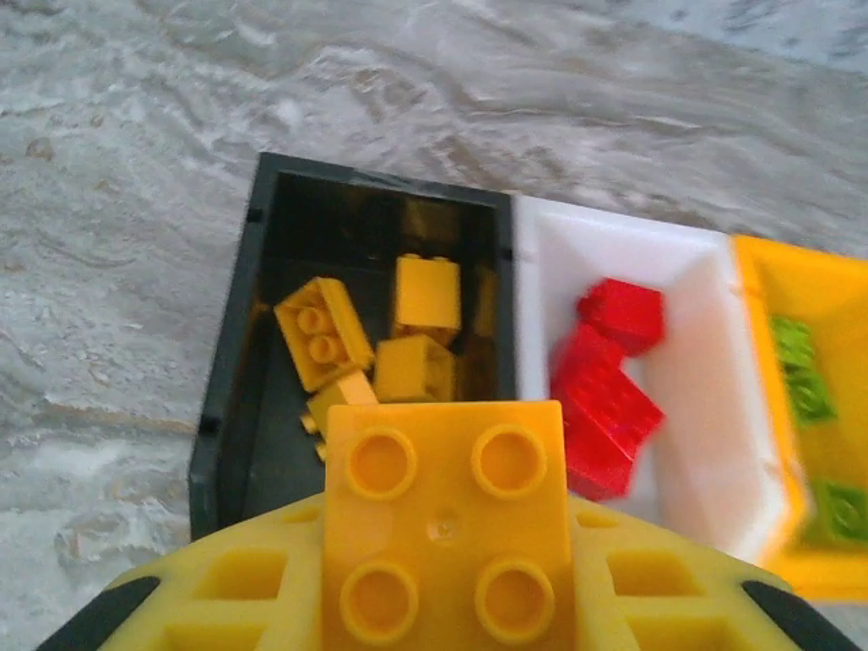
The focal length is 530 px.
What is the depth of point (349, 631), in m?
0.053
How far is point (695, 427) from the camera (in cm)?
27.6
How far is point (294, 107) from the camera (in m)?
0.347
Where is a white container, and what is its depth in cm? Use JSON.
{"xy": [709, 484], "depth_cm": 26.1}
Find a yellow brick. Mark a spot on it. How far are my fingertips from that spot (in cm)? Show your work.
Where the fingertips would meet: pixel (448, 526), depth ≈ 9.3 cm
Yellow brick: pixel (426, 284), depth ≈ 27.8 cm
Ahead = object depth − fingertip depth = 27.8 − 9.3 = 18.5 cm
Right of the fingertips ≈ -0.9 cm
Down from the fingertips ≈ -5.7 cm
Distance = √(ahead² + right² + down²) = √(18.5² + (-0.9)² + (-5.7)²) = 19.4 cm
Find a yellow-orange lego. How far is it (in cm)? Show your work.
Location: (320, 326)
Edge pixels: (303, 286), (340, 375)
Size in the image = √((340 − 303)² + (375 − 286)²) = 96 px
Real size ≈ 5.0 cm
Depth = focal length × real size ÷ size in the image = 530 × 5.0 ÷ 96 = 27.6 cm
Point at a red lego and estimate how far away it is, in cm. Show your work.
Location: (625, 312)
Edge pixels: (596, 286), (661, 337)
Size in the image = √((661 − 596)² + (337 − 286)²) = 83 px
Real size ≈ 4.6 cm
Depth = focal length × real size ÷ size in the image = 530 × 4.6 ÷ 83 = 29.4 cm
